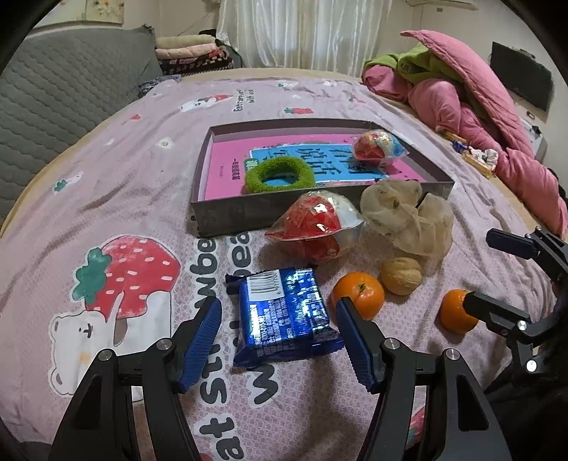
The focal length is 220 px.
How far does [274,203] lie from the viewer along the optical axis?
178 mm

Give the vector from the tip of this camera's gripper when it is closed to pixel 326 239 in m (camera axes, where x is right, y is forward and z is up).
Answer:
(0.029, 0.008, 0.037)

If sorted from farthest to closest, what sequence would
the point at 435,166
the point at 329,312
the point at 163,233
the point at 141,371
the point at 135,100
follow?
the point at 135,100 → the point at 435,166 → the point at 163,233 → the point at 329,312 → the point at 141,371

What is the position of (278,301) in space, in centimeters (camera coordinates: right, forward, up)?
(-0.1, 12.9, -3.5)

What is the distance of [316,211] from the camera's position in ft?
0.459

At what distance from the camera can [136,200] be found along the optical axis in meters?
0.225

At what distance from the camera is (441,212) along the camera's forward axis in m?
0.143

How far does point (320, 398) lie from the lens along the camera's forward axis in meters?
0.106

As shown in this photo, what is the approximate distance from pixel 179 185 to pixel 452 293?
30.2 centimetres

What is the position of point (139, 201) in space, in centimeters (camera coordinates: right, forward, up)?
(-17.1, 22.4, 5.1)

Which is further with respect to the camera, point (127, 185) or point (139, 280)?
point (127, 185)

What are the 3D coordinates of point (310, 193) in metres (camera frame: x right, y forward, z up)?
(0.022, 0.154, 0.036)

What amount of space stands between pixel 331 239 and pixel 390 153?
0.614 feet

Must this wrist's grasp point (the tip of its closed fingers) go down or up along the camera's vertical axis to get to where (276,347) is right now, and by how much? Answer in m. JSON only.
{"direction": "down", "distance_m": 0.023}

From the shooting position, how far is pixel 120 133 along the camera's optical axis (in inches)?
14.88

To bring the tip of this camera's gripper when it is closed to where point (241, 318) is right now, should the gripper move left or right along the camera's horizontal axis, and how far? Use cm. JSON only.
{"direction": "left", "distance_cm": 2.2}

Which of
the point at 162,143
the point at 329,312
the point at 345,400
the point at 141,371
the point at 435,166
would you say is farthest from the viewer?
the point at 162,143

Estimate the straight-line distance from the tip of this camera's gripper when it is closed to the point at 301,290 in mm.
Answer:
15

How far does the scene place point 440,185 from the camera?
0.656ft

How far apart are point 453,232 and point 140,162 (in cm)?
44.0

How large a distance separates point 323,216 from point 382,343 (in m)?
0.087

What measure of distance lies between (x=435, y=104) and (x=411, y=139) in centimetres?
30.7

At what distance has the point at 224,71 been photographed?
1.171m

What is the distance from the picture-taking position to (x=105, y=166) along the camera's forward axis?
0.273m

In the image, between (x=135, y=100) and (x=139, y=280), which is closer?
(x=139, y=280)

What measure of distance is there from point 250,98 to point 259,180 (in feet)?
1.519

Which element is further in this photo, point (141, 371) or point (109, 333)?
point (109, 333)
